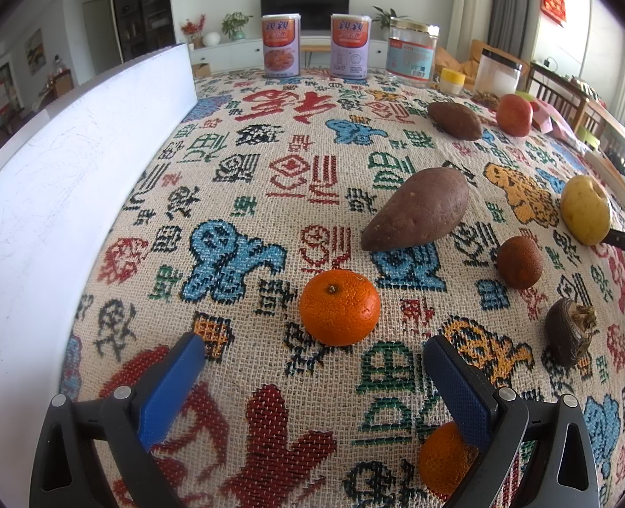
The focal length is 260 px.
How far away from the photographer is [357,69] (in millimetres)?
351

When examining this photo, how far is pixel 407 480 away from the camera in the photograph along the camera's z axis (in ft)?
0.238

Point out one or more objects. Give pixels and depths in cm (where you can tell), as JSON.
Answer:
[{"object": "brown round fruit", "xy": [520, 262], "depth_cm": 11.3}, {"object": "mandarin", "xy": [339, 307], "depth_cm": 9.8}, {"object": "white board", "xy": [60, 184]}, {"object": "red apple", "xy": [514, 115], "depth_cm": 25.3}, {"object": "patterned cloth", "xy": [299, 176], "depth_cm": 18.8}]

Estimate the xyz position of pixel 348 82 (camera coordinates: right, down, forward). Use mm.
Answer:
(56, -270, 350)

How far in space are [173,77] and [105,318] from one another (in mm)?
274

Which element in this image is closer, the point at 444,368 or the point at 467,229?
the point at 444,368

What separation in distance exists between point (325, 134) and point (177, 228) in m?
0.158

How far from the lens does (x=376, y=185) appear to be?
0.598ft

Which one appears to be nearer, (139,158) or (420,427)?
(420,427)

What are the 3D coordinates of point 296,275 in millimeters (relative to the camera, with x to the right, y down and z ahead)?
(-8, 11, 135)

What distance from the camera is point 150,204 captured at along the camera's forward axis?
0.570 feet

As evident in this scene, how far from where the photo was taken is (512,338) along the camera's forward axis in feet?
0.355

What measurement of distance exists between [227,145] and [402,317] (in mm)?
207

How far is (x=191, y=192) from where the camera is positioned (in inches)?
7.06

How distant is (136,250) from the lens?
146 mm

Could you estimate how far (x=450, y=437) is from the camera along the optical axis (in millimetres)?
68

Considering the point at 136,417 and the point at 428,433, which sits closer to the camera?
the point at 136,417

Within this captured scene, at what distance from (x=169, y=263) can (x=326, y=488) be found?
0.463 ft
